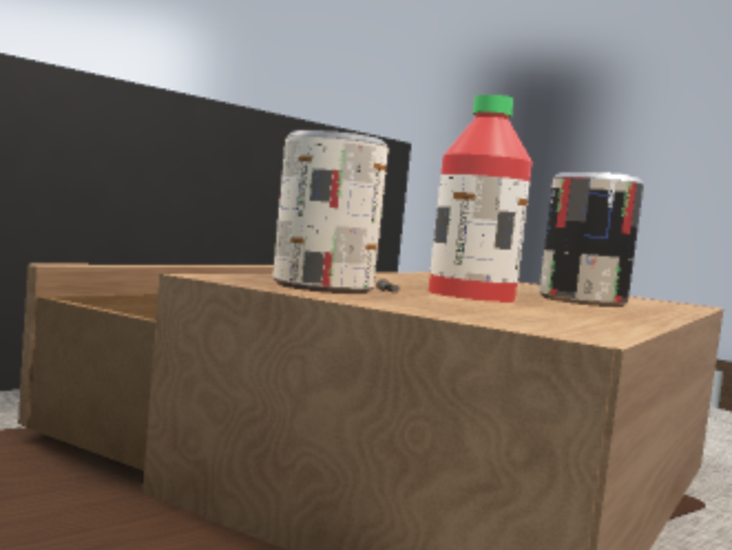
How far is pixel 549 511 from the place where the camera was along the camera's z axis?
0.404 meters

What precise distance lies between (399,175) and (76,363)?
0.987 meters

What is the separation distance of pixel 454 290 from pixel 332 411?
17.3 centimetres

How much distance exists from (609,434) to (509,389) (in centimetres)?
5.3

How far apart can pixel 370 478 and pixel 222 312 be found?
14.9 cm

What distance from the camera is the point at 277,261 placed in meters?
0.545

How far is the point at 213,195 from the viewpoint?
3.889 ft

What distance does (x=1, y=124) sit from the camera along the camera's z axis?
0.930 meters

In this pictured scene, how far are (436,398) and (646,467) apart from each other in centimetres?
16.3

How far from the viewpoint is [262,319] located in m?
0.495

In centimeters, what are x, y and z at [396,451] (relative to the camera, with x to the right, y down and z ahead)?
(1.7, 10.3, 44.7)

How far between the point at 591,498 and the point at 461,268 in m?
0.238

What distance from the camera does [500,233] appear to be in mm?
594

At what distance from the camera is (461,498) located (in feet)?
1.404

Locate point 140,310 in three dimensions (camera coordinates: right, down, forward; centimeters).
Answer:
(-21.9, 3.4, 72.8)

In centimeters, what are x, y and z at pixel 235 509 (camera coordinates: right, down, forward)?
(-8.8, 15.7, 50.7)

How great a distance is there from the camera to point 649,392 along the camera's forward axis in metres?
0.473

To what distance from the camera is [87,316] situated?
602 mm
